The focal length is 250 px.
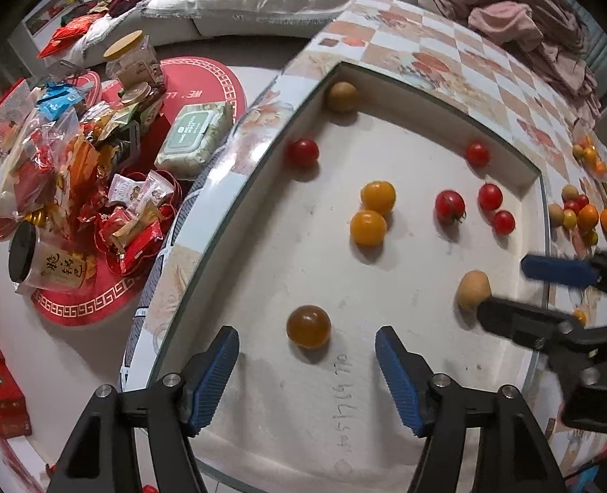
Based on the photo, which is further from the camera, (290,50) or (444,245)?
(290,50)

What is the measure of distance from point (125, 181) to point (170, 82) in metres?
0.36

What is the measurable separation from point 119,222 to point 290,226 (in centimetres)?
31.9

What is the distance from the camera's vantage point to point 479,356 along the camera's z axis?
0.13 meters

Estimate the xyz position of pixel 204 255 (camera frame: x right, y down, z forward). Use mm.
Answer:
(-47, 4, 114)

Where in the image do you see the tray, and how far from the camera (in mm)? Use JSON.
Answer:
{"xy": [426, 104], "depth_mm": 167}

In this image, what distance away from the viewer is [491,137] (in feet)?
0.51

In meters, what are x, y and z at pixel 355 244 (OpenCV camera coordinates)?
(0.031, -0.001, 0.149)

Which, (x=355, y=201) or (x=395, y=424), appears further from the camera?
(x=355, y=201)

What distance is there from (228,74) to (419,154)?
0.53 meters

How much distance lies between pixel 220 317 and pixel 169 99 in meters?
0.58

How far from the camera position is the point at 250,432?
0.11 m

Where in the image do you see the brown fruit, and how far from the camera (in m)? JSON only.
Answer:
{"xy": [307, 326], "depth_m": 0.117}

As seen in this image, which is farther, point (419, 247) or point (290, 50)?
point (290, 50)

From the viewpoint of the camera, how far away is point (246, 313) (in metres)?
0.14

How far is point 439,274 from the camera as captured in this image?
14.4 centimetres

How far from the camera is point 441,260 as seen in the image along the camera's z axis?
147mm

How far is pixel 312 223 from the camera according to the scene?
0.15 metres

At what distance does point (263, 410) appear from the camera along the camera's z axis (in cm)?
11.9
